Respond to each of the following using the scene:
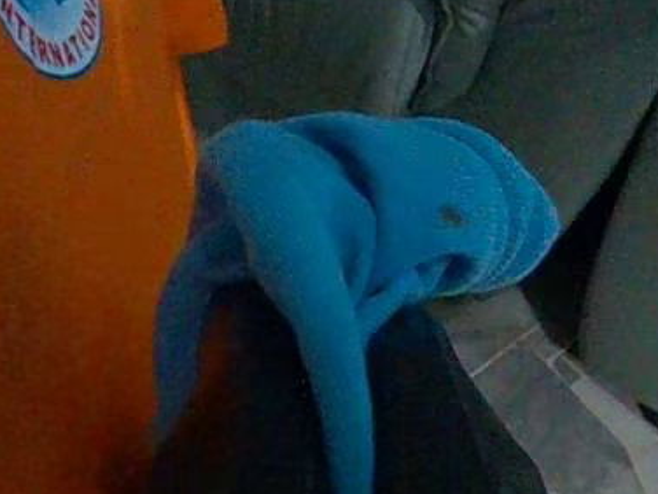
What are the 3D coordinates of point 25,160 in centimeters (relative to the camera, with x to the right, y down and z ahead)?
(-6.7, -1.9, 15.3)

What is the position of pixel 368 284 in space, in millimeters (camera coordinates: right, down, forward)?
(4, 4, 77)

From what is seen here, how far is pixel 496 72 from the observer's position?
0.70 meters

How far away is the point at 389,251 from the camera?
0.08 m

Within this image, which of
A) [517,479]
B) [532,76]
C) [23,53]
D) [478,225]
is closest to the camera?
[517,479]

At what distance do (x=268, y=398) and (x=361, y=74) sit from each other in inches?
26.60

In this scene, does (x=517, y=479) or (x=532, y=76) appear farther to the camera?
(x=532, y=76)

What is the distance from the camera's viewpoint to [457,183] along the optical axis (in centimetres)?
8.6

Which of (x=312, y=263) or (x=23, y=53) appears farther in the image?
(x=23, y=53)

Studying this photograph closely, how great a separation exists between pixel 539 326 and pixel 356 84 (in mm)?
439

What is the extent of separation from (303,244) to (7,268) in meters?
0.09

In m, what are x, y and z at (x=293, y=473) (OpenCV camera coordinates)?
(-0.003, 0.019, 0.058)

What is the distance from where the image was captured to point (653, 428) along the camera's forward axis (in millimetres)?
892

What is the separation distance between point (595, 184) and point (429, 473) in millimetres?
712

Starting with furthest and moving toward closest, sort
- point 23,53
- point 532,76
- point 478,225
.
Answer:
1. point 532,76
2. point 23,53
3. point 478,225

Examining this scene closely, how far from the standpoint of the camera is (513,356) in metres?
0.93

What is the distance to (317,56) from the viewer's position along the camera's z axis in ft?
2.40

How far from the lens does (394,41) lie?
68.0 centimetres

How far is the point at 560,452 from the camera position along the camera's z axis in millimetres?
860

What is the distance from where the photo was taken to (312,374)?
0.211ft

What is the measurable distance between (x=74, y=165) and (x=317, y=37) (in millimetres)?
579

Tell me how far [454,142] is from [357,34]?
627 mm

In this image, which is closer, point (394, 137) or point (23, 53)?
point (394, 137)
